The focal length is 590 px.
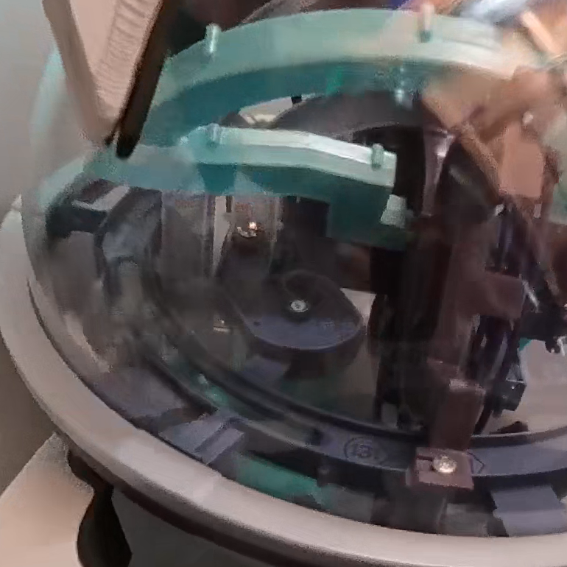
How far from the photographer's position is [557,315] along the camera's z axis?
0.084 m

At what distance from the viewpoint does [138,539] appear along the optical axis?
17.0cm

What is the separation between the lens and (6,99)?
31.7cm

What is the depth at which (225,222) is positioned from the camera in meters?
0.096

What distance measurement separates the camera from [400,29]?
0.090 meters

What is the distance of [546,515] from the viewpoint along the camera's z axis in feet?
0.251

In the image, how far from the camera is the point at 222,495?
3.21 inches

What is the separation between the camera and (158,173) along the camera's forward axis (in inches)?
3.90
